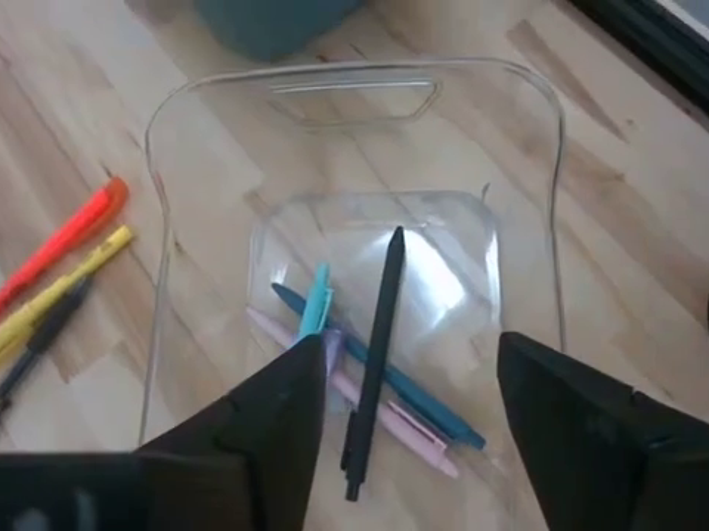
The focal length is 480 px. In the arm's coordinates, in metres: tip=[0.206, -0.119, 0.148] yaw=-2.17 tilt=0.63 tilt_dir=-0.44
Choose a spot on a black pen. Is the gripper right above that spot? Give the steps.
Black pen: at (372, 354)
Where the gripper would land: (419, 377)
Gap right in the picture ≈ -0.025 m
Gap up in the picture ≈ 0.012 m
Picture right, in the arm's axes = (cos(yaw), sin(yaw)) = (cos(-2.17), sin(-2.17)) = (-0.564, -0.826)
Picture up, in the arm's axes = (-sin(yaw), cos(yaw)) = (0.826, -0.564)
Move = gap right * picture right + gap up * picture up = -0.025 * (-0.564, -0.826) + 0.012 * (0.826, -0.564) = (0.024, 0.014) m
New position = tip + move = (0.206, -0.119) + (0.024, 0.014) = (0.230, -0.105) m
Length of the move = sqrt(0.024^2 + 0.014^2) = 0.028 m
Lined up (within 0.02 m)? 0.028 >= 0.02, so no
